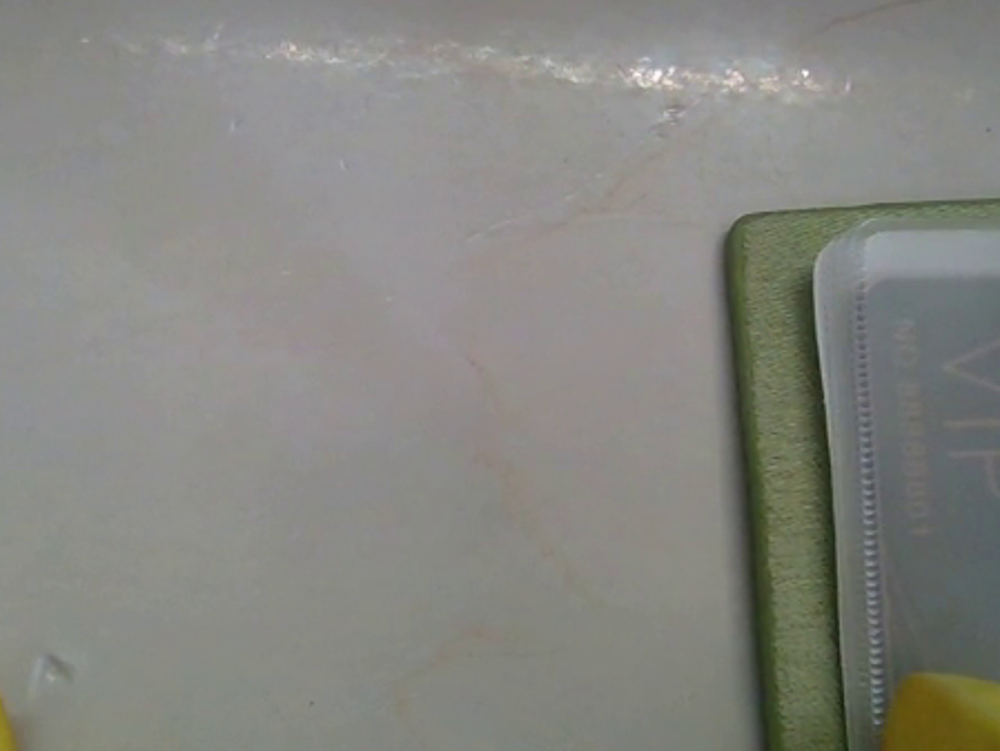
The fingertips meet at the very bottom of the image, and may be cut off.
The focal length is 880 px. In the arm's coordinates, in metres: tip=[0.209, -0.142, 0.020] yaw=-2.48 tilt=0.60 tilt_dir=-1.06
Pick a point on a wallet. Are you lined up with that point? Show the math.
Wallet: at (782, 533)
Spot straight below the gripper: (438, 707)
Offset right in the image ~ 0.042 m
Offset up in the image ~ 0.019 m
Image right, in the arm's axes = (cos(yaw), sin(yaw)) = (cos(-2.48), sin(-2.48)) = (-0.789, -0.614)
Image up, in the arm's axes = (-sin(yaw), cos(yaw)) = (0.614, -0.789)
Move = offset right * image right + offset up * image up = 0.042 * (-0.789, -0.614) + 0.019 * (0.614, -0.789) = (-0.021, -0.041) m
Target = tip + move = (0.209, -0.142) + (-0.021, -0.041) = (0.188, -0.183) m
Length of the move = sqrt((-0.021)**2 + (-0.041)**2) = 0.046 m
Lined up (within 0.02 m)? 0.046 >= 0.02, so no
